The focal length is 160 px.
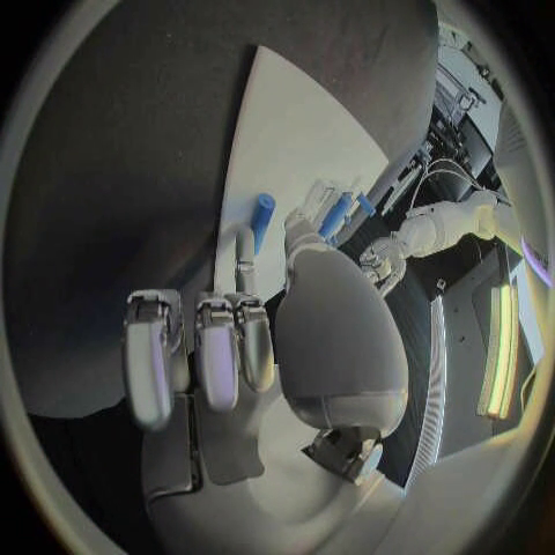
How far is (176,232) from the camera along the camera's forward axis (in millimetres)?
94

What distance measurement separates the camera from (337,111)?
9.6cm

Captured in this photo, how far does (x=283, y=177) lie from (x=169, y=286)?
128mm

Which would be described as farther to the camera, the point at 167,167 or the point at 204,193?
the point at 204,193

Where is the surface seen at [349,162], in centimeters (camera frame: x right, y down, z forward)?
(10.3, -12.2, 17.1)

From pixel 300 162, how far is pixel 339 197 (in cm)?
8.4

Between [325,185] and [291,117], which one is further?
[325,185]

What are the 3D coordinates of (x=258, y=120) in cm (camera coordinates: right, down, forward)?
(-0.8, -7.2, 7.2)

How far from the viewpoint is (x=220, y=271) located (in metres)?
0.162

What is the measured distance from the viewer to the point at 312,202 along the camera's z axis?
17.4 centimetres

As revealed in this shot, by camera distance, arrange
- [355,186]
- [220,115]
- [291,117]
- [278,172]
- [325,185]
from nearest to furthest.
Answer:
[220,115] < [291,117] < [278,172] < [325,185] < [355,186]

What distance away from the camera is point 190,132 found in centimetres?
5.7

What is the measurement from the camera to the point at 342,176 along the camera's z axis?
186mm

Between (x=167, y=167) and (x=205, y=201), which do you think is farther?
(x=205, y=201)

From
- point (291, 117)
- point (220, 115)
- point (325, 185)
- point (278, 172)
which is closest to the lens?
point (220, 115)

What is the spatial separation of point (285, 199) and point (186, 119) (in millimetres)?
110

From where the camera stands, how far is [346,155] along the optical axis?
15.4 cm

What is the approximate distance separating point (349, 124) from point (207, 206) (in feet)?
0.489

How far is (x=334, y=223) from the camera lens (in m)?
0.205

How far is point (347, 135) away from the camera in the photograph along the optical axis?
0.128 m

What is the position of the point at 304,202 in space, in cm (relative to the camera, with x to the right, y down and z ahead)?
(3.8, -7.1, 17.7)

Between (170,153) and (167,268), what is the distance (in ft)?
0.248
